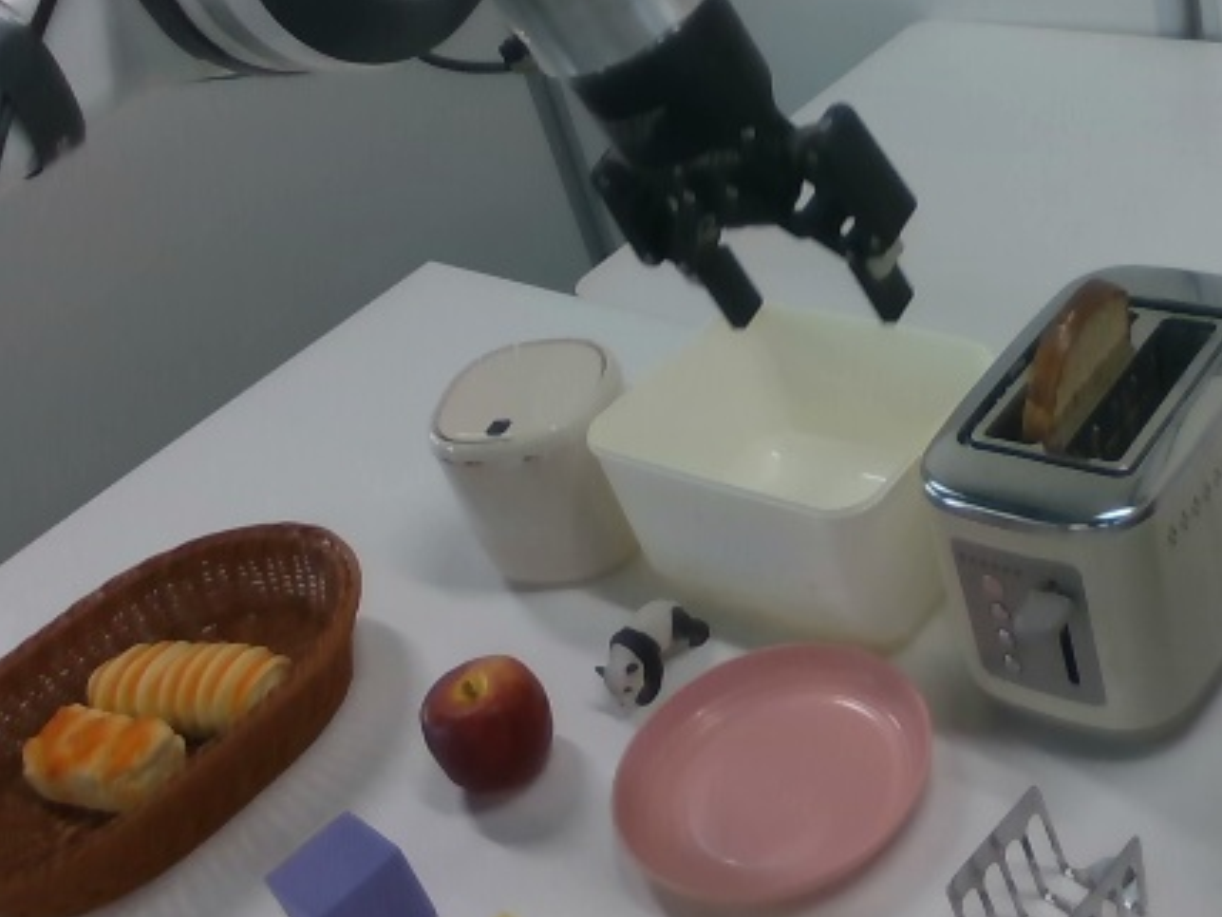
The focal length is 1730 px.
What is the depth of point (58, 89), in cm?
62.2
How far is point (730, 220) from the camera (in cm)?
76.2
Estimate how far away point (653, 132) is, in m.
0.700
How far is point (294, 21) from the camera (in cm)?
57.6
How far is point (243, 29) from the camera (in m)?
0.596
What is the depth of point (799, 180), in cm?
74.4
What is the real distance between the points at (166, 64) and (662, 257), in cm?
23.8
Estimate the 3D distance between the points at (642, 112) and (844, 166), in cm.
8.4
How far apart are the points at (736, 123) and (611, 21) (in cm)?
7.1
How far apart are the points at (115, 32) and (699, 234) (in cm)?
25.3
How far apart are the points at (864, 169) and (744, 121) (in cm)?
5.3
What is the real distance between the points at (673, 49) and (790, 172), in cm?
7.3
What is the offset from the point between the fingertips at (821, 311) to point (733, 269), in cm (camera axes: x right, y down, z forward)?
-4.2, -2.1, 1.7
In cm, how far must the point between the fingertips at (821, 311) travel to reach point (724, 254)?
5.5
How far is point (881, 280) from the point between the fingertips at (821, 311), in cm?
5.7
